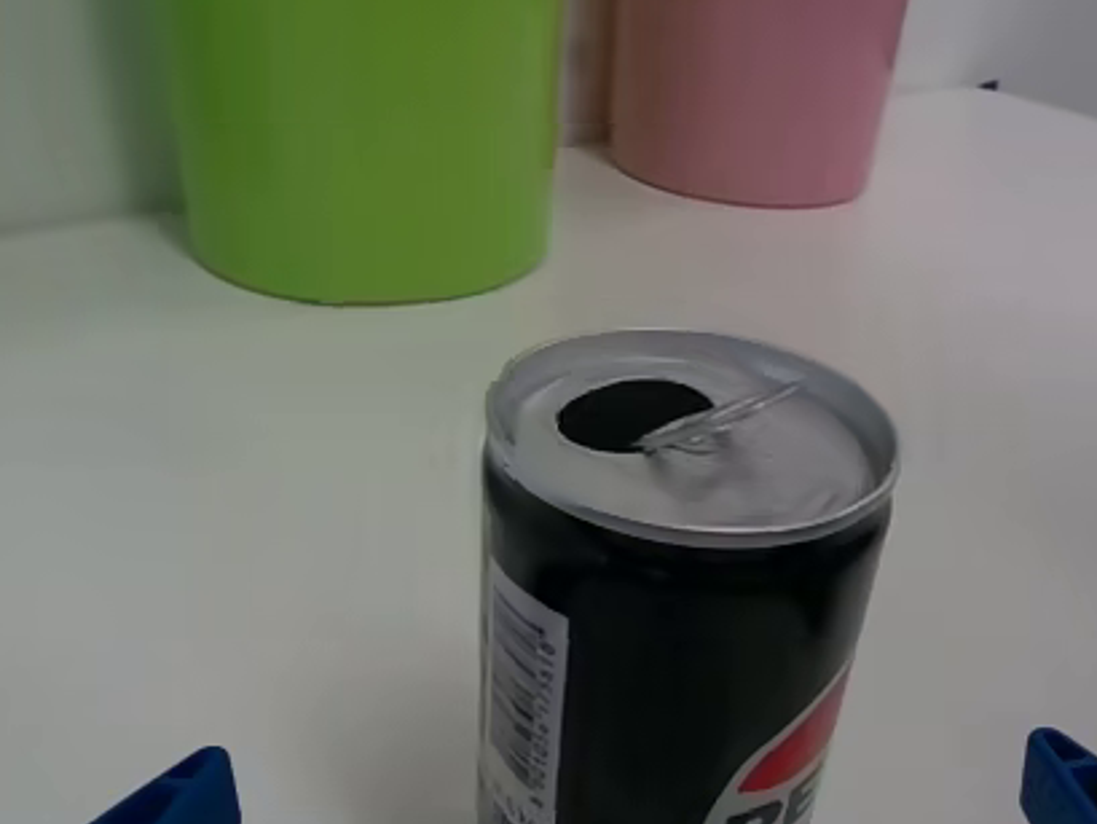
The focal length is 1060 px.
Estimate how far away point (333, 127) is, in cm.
36.2
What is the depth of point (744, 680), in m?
0.12
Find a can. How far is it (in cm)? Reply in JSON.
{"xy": [677, 589], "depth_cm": 11.5}
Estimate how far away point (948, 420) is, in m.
0.36
